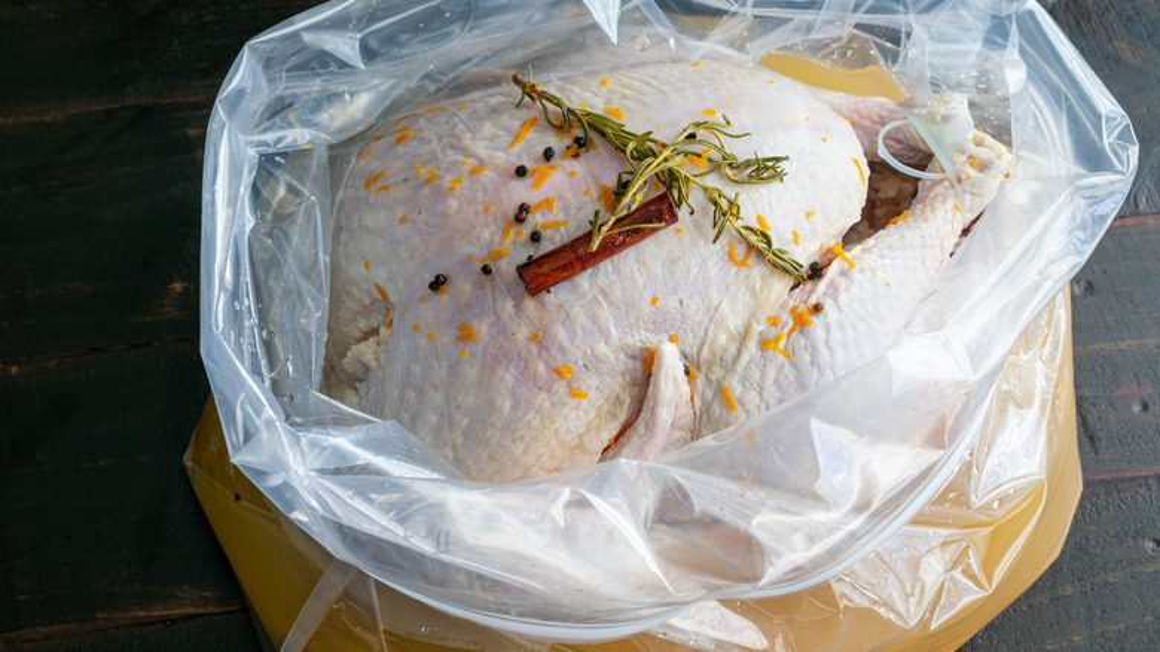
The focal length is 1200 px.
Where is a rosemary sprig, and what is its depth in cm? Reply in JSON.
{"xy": [672, 171], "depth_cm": 60.0}
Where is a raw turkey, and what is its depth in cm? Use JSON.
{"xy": [640, 301], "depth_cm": 60.8}
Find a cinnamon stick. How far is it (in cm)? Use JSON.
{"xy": [606, 247], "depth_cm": 59.7}
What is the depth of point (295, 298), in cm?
64.8
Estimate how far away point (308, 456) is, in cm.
59.2
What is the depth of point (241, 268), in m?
0.642
